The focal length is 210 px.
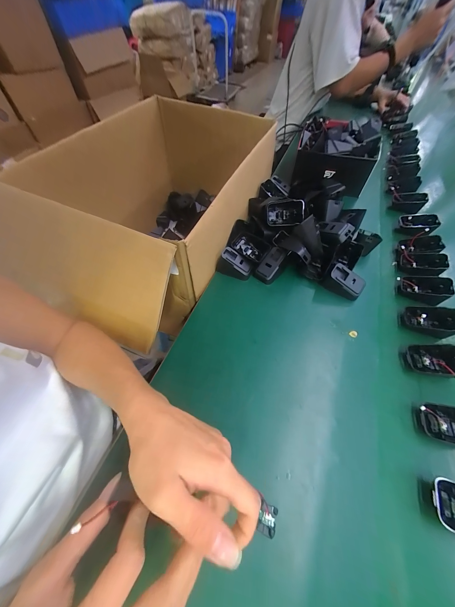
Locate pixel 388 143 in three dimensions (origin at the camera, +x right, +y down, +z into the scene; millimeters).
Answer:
(578, -572, 742)

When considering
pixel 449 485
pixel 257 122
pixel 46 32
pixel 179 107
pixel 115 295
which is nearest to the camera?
pixel 449 485

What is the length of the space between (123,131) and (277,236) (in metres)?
0.796

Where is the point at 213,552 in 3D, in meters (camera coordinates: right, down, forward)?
(-0.009, 0.161, 0.134)

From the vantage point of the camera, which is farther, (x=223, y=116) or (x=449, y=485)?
(x=223, y=116)

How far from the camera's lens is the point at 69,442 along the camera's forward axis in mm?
263

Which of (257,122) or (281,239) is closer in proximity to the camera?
(281,239)

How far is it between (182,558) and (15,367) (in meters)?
0.238

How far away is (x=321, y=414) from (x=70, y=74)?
254.5 centimetres

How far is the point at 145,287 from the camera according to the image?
12.07 inches

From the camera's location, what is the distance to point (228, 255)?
388 mm

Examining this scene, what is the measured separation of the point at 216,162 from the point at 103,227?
584 mm

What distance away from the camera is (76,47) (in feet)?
5.045

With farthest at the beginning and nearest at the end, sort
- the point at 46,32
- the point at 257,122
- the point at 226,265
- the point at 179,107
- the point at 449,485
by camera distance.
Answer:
1. the point at 46,32
2. the point at 179,107
3. the point at 257,122
4. the point at 226,265
5. the point at 449,485

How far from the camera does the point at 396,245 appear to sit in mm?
449

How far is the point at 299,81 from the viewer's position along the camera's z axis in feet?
2.915

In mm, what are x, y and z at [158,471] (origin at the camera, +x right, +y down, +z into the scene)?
(-51, 122, 150)

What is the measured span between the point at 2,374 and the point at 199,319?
0.249 meters

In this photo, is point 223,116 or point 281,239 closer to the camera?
point 281,239

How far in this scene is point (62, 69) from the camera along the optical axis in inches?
58.32

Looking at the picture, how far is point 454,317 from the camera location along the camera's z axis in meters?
0.317

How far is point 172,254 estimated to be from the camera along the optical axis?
278mm

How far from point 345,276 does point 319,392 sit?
0.646 ft
